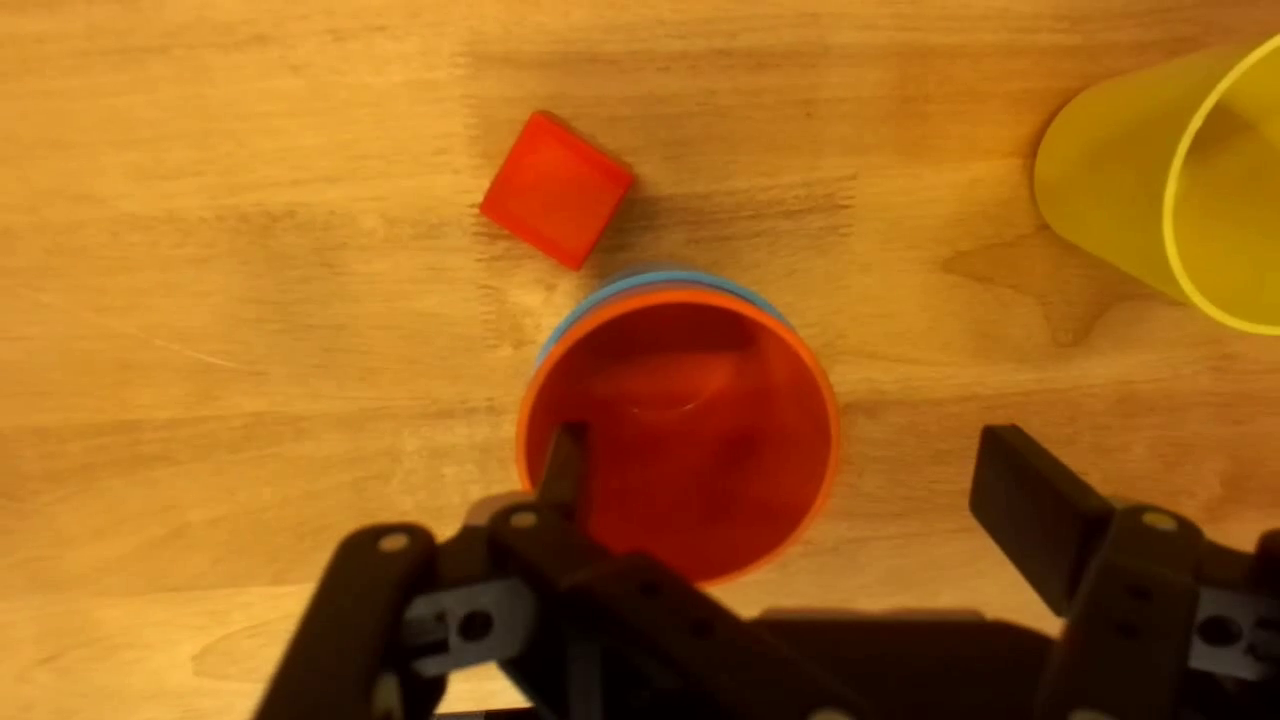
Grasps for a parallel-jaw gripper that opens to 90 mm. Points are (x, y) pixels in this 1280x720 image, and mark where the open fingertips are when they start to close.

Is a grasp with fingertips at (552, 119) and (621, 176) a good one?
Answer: No

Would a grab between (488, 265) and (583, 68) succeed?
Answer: Yes

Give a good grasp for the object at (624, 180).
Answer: [[484, 137], [635, 234]]

